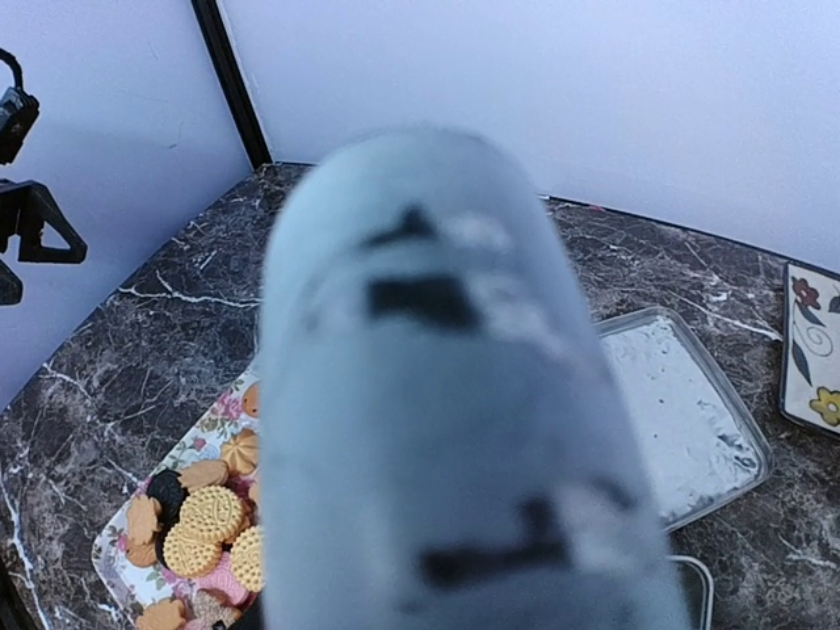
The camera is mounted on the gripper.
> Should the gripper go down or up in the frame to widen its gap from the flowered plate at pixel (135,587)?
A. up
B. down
A
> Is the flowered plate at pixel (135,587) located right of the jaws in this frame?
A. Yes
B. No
B
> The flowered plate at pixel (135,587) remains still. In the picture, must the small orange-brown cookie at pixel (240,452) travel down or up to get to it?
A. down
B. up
A
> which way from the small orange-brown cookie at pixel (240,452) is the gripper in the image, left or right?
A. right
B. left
A
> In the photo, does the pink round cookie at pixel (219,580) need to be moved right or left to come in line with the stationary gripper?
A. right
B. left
A
